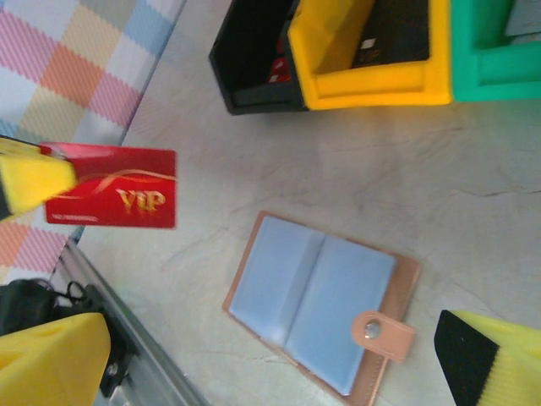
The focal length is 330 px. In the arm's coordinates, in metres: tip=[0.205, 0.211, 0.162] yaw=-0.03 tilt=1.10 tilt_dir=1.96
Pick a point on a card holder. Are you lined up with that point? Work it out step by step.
Card holder: at (382, 337)
Spot straight below the gripper: (433, 354)
Gap right in the image ≈ -0.016 m
Gap up in the image ≈ 0.008 m
Image right, in the arm's axes = (cos(yaw), sin(yaw)) = (cos(-0.03), sin(-0.03)) = (1.000, -0.030)
Image up, in the arm's axes = (-sin(yaw), cos(yaw)) = (0.030, 1.000)
Move = gap right * image right + gap up * image up = -0.016 * (1.000, -0.030) + 0.008 * (0.030, 1.000) = (-0.016, 0.008) m
New position = tip + move = (0.205, 0.211) + (-0.016, 0.008) = (0.189, 0.219) m
Distance to move = sqrt((-0.016)^2 + 0.008^2) = 0.018 m
Lined up (within 0.02 m)? 0.018 < 0.02, so yes
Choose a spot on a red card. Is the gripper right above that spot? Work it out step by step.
Red card: at (127, 188)
Spot straight below the gripper: (433, 354)
Gap right in the image ≈ -0.125 m
Gap up in the image ≈ 0.097 m
Image right, in the arm's axes = (cos(yaw), sin(yaw)) = (cos(-0.03), sin(-0.03)) = (1.000, -0.030)
Image up, in the arm's axes = (-sin(yaw), cos(yaw)) = (0.030, 1.000)
Move = gap right * image right + gap up * image up = -0.125 * (1.000, -0.030) + 0.097 * (0.030, 1.000) = (-0.122, 0.101) m
New position = tip + move = (0.205, 0.211) + (-0.122, 0.101) = (0.083, 0.312) m
Distance to move = sqrt((-0.122)^2 + 0.101^2) = 0.158 m
Lined up (within 0.02 m)? 0.158 >= 0.02, so no
